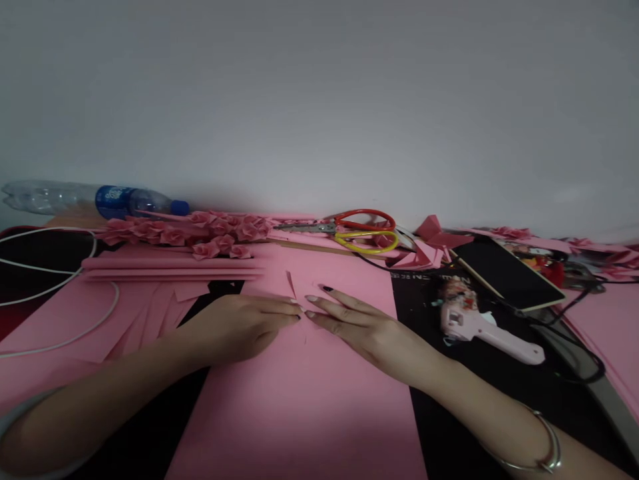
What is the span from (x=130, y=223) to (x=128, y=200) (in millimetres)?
49

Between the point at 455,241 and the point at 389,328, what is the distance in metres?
0.248

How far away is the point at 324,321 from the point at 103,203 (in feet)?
1.204

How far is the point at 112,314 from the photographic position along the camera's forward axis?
0.214 meters

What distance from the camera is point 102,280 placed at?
0.233 meters

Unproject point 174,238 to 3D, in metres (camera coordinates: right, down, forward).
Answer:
(-0.205, -0.003, 0.277)

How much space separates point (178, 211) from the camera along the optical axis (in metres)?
0.307

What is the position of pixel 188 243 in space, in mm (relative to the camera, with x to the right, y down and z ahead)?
(-189, 7, 284)

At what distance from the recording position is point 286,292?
0.282 m

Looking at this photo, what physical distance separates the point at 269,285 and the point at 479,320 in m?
0.280

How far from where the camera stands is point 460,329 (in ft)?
0.919

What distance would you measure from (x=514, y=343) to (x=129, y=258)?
0.520 m

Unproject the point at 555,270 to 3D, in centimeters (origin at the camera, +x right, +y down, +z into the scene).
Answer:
(38.1, 6.6, 38.4)

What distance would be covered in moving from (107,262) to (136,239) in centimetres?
5.0

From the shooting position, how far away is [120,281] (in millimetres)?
239

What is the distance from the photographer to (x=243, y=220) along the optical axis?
0.982ft

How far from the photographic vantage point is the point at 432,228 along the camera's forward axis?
1.304 ft

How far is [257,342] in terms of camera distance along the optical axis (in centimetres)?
19.6
